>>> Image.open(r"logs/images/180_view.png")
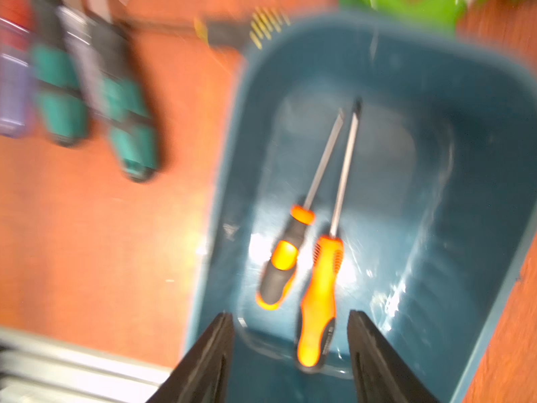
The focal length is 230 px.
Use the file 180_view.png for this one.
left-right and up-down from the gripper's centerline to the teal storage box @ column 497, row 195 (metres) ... right by 0.12; up by 0.03
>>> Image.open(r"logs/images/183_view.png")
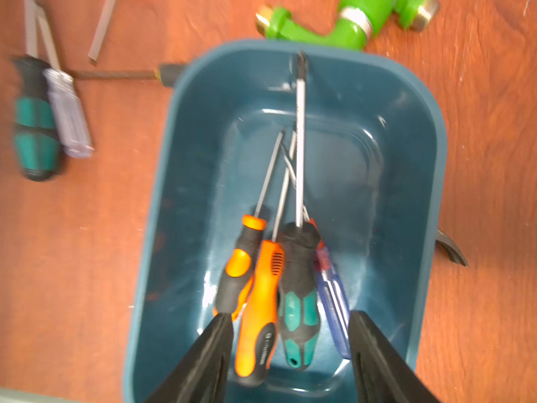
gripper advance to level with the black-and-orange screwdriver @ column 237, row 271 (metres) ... 0.07
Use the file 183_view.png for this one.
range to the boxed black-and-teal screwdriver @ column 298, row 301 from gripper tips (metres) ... 0.07
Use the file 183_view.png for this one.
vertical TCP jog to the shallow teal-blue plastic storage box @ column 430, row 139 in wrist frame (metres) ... up by 0.06
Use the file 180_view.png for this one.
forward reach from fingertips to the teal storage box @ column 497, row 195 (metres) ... 0.06
